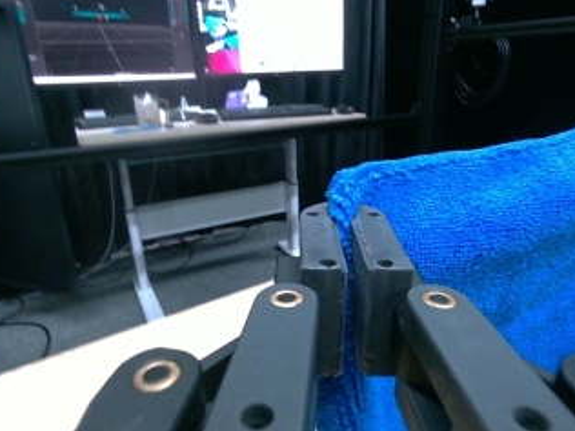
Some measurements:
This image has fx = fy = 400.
**Question:** If I drew a straight line from the blue towel at pixel (535, 251) to the spot at (186, 217), how long would it be in feet?
**Answer:** 5.5

**Question:** At what distance from the camera does the spot at (186, 217) appear in feet?
**Answer:** 5.7

**Question:** What distance separates the spot at (175, 102) from the camera in feet?
**Answer:** 5.3

**Question:** Is the distance from the camera to the spot at (421, 406) greater than the distance to the blue towel at pixel (535, 251)?
**Answer:** Nope.

**Question:** Range to the spot at (206, 231) in feet?
**Answer:** 7.4

**Question:** Check if the spot at (344, 151) is closer to camera than the spot at (159, 51).
**Answer:** Nope.

**Question:** What is the depth value of the spot at (193, 93) in feet?
**Answer:** 5.4

**Question:** From the spot at (206, 231), how far is the spot at (159, 51) in feet?
**Answer:** 3.4

